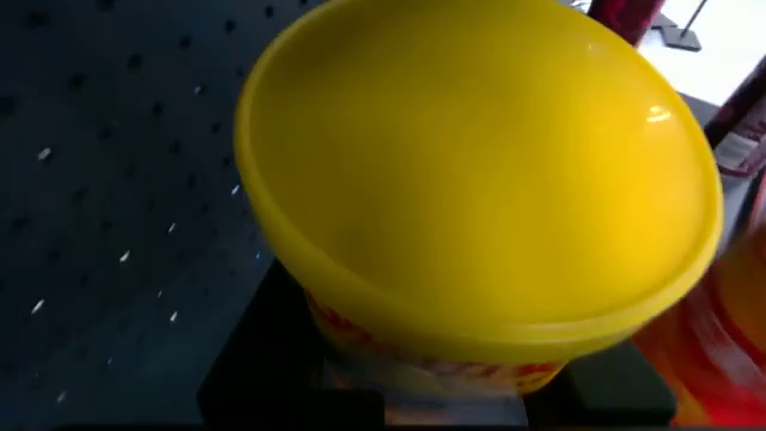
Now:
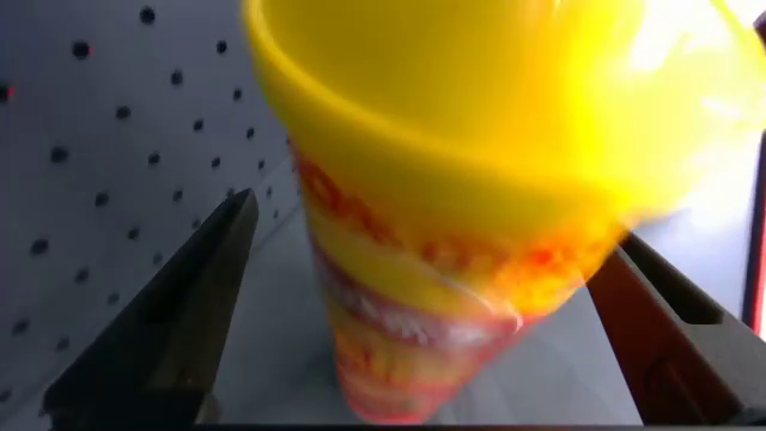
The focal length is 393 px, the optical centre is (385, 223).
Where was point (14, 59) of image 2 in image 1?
[241, 51]
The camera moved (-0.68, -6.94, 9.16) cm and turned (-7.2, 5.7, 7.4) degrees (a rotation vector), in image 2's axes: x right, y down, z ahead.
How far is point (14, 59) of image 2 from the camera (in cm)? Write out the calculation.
Match in image 1: (241, 51)
Lens distortion: small
Corrected for the turn = (241, 51) rotated by (7.2, -5.7, -7.4) degrees = (156, 4)
Disparity in x = 156 - 14 = 142 px
Pixels from centre = 156 - 385 = -229 px
Depth = (focal length * move right - pixels from centre * move ahead) / disparity = (393 * (-0.68) - (-229) * 9.16) / 142 = (-267.24 - (-2097.64)) / 142 = 1830.4 / 142 = 12.9 cm
